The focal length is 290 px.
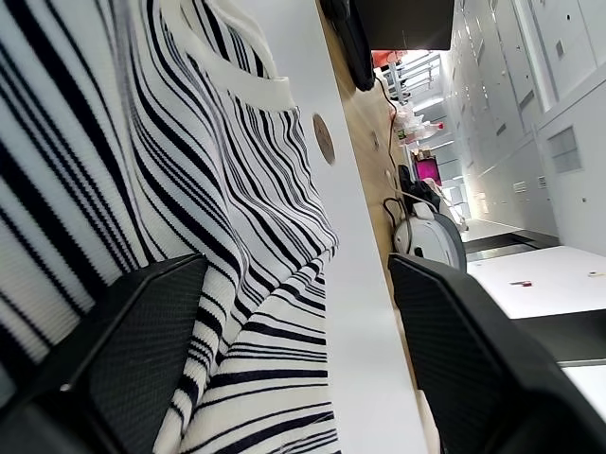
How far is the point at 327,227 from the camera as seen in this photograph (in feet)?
0.73

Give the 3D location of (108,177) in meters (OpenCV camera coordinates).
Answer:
(-0.053, -0.018, 0.079)

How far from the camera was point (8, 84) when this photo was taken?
0.06 meters

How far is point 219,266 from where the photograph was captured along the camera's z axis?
0.11m

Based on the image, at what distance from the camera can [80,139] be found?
74mm

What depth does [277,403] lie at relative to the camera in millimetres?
120

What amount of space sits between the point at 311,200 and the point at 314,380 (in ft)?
0.39

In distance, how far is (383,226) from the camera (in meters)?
0.49

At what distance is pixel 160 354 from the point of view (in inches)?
2.90

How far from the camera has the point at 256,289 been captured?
12.7cm

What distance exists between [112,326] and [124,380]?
12 mm

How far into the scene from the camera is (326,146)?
28.3 centimetres

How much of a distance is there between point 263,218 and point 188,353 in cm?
7.7

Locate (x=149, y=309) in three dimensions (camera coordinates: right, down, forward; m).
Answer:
(-0.036, 0.016, 0.069)

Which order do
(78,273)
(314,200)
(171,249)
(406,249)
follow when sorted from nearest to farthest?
(78,273) < (171,249) < (314,200) < (406,249)

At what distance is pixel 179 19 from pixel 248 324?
132mm

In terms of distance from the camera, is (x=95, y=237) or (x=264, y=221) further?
(x=264, y=221)

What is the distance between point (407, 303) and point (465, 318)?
0.094 feet

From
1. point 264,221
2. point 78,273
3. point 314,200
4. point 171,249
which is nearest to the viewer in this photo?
point 78,273

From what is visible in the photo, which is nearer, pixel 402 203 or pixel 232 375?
pixel 232 375

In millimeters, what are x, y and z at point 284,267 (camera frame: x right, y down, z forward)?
(-9, 13, 150)

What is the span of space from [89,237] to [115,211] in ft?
0.04
